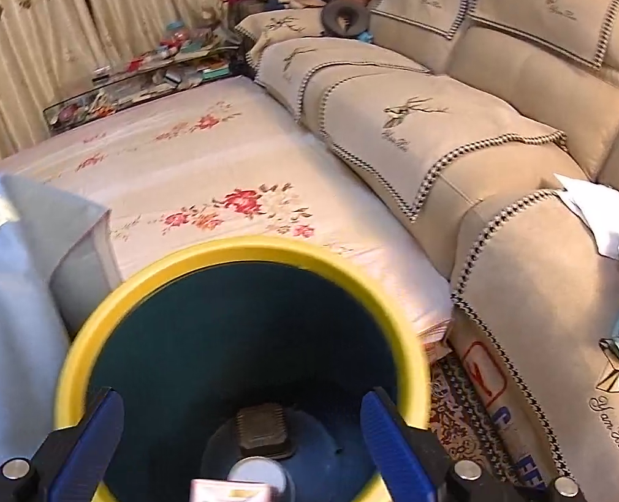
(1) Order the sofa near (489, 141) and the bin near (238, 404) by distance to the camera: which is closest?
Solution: bin
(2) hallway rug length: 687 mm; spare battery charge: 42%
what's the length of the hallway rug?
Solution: 687 mm
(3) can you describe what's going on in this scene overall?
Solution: a gripper is held over an open round container with a few items at the bottom, in what looks like a lived-in room. behind it there's a flat surface covered with a pale cloth, with a cluttered shelf and curtains at the far end. a beige couch with fabric covers runs along the right side.
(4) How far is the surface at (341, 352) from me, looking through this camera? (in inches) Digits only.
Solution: 11.5
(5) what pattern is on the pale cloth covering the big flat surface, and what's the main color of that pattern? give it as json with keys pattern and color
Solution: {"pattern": "floral", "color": "red"}
